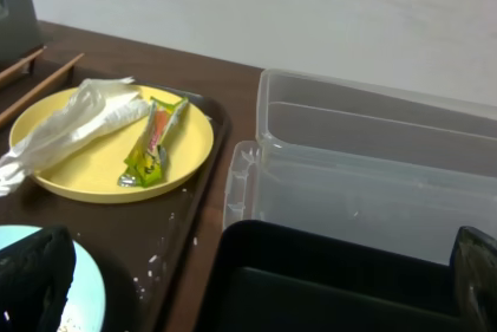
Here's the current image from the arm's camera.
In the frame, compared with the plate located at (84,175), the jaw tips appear lower.
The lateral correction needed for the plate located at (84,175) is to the left.
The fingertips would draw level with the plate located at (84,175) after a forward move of 8 in.
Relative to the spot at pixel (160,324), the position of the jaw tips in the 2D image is higher.
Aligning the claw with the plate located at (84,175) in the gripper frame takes 6 in to the left and 5 in down.
